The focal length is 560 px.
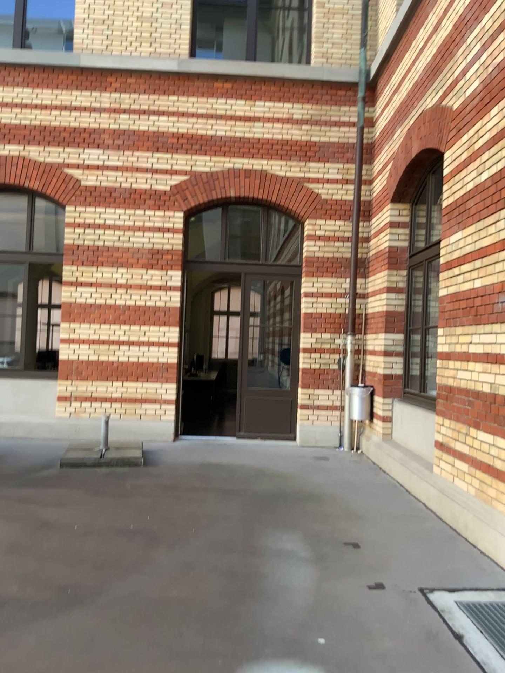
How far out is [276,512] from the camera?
4539 millimetres

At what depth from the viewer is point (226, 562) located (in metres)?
3.50

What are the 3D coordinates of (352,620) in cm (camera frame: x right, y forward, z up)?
(50, 280, -143)

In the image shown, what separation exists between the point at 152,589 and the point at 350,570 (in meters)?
1.19

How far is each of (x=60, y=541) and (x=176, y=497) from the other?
1.29 meters

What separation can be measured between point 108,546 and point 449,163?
3970 mm

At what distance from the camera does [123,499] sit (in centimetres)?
475

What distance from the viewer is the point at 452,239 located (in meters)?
4.65

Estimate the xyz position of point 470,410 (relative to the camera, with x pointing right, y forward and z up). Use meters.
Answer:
(1.64, 4.23, -0.57)

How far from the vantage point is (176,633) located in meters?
2.65

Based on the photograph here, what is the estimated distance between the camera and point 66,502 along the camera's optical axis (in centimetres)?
459

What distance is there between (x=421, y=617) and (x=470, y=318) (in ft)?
7.58

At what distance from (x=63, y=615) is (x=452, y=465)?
312 cm

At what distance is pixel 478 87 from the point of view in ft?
14.1

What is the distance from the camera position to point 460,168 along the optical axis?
4516mm

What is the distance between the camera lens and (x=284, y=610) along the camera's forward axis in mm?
2908

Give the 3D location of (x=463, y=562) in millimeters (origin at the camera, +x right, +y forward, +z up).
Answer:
(1325, 3533, -1444)
